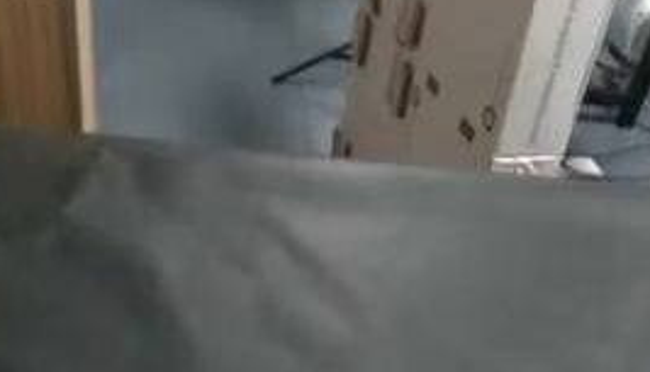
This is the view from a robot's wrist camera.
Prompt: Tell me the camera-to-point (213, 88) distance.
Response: About 2.26 m

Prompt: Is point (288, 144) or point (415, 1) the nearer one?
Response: Point (415, 1)

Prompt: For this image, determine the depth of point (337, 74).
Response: About 2.46 m

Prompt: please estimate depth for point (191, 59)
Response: About 2.41 m

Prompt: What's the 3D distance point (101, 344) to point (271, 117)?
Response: About 1.93 m

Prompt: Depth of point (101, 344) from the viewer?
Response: About 0.27 m

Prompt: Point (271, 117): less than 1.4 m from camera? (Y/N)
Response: N

